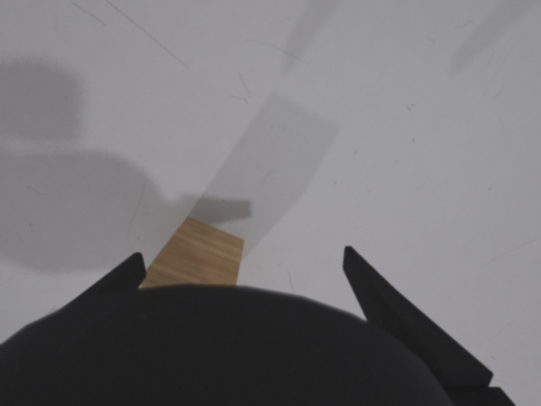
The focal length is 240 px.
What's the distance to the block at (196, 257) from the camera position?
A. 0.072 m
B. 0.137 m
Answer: B. 0.137 m
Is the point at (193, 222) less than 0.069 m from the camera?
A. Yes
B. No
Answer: B. No
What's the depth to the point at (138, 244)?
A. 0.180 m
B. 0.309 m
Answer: A. 0.180 m
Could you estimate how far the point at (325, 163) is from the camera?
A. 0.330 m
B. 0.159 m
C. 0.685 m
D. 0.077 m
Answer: B. 0.159 m
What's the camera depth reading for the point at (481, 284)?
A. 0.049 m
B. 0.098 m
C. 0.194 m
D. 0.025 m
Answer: C. 0.194 m
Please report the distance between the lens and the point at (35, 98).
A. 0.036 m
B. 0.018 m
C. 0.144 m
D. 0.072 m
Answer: C. 0.144 m
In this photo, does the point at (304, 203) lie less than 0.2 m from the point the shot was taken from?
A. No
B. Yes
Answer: B. Yes
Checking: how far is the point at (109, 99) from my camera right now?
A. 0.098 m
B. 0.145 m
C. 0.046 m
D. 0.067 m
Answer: B. 0.145 m
